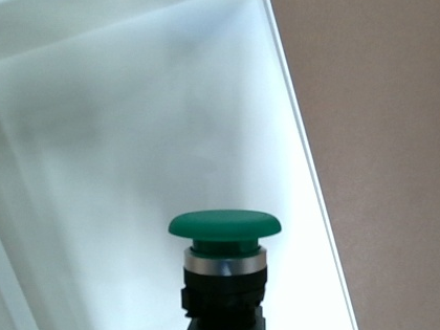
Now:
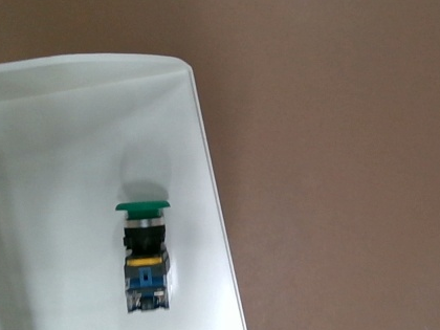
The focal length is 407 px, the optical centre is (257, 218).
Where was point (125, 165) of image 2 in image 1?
[184, 125]
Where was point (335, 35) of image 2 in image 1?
out of view
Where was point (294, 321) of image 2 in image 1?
[407, 306]
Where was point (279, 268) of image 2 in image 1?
[384, 242]
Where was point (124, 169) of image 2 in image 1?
[183, 131]
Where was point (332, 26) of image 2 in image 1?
out of view
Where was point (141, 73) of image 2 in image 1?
out of view
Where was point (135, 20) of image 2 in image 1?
out of view
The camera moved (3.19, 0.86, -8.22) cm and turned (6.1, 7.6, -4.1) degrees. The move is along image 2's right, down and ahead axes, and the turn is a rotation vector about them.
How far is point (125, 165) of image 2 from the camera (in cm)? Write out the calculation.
Same point in image 1: (184, 125)
Lens distortion: small
With the camera's turn undone = (184, 125) rotated by (-6.1, -7.6, 4.1) degrees = (134, 161)
Shift in x = 134 - 125 = 9 px, too small to triangulate
Estimated depth: about 30.6 cm
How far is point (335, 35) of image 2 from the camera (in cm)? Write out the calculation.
Same point in image 1: out of view, so can't triangulate
Estimated depth: about 39.1 cm
